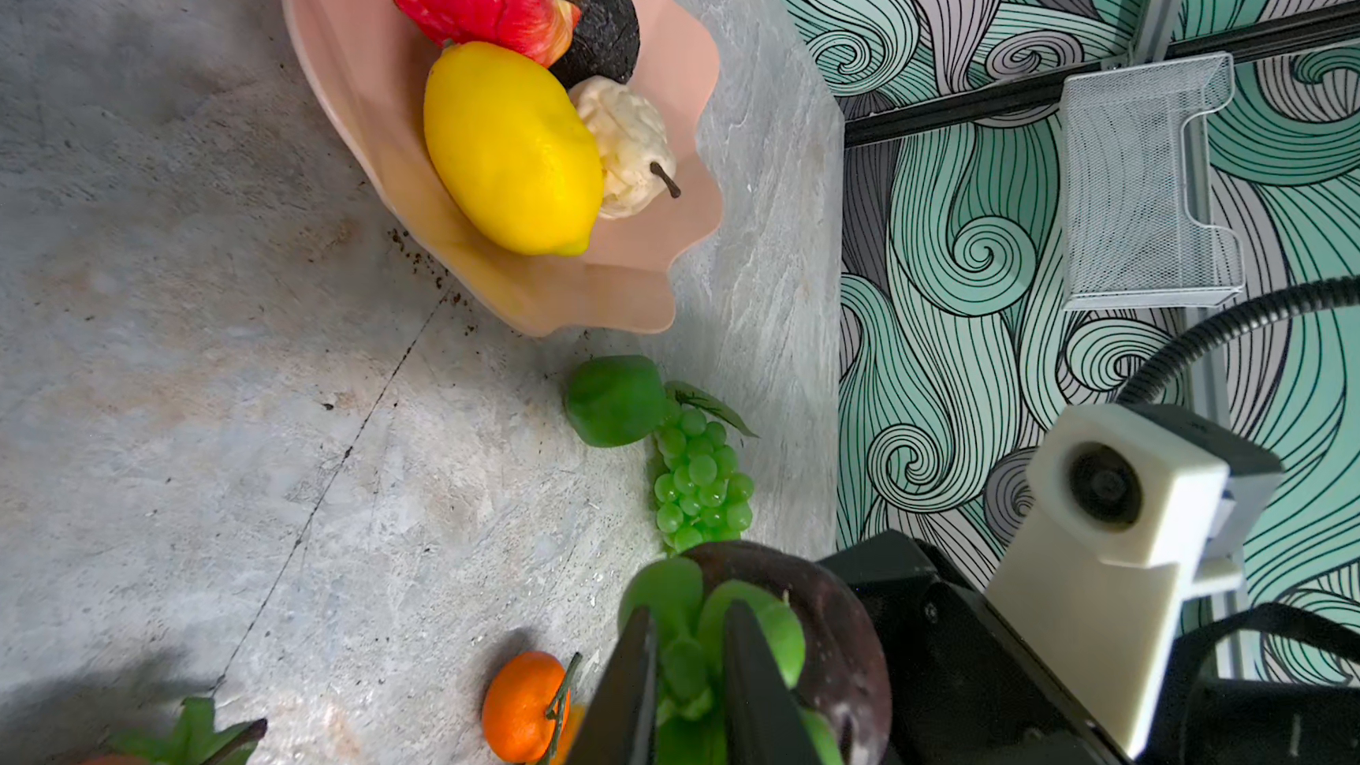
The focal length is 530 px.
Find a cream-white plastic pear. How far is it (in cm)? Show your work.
Location: (626, 152)
Endpoints: (610, 79), (644, 207)
Apparent size = √((644 − 610)² + (207 − 79)²) = 132 px
Real size ≈ 6.0 cm
Distance from the camera = focal length × real size ÷ apparent size = 530 × 6.0 ÷ 132 = 24.1 cm
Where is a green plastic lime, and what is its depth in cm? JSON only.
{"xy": [614, 401], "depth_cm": 29.0}
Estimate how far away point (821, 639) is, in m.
0.11
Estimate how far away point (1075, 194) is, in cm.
66.0
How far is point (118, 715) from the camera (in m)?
0.16
